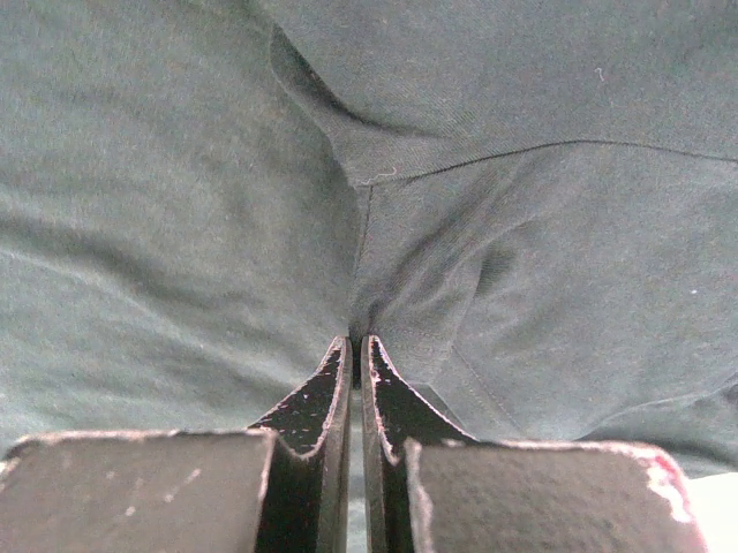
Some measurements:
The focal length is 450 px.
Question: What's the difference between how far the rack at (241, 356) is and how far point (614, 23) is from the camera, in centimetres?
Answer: rack not found

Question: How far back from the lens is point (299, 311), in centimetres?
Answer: 17.6

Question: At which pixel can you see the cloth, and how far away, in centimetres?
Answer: (174, 230), 15.3 cm

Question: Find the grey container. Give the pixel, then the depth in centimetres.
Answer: grey container not found

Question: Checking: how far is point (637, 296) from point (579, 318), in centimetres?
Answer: 2.3

